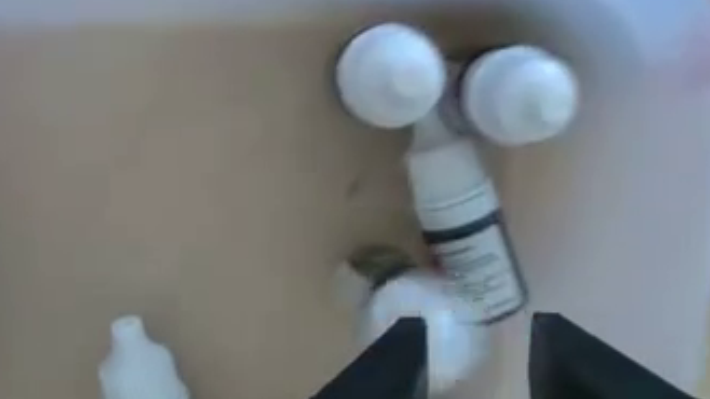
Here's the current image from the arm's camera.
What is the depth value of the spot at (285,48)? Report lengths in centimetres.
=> 15.3 centimetres
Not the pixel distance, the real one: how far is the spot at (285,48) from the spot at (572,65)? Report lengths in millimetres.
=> 66 millimetres
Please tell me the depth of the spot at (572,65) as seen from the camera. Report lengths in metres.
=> 0.160 metres
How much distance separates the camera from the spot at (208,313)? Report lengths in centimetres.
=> 16.3 centimetres
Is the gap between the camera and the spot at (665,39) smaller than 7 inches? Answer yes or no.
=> Yes
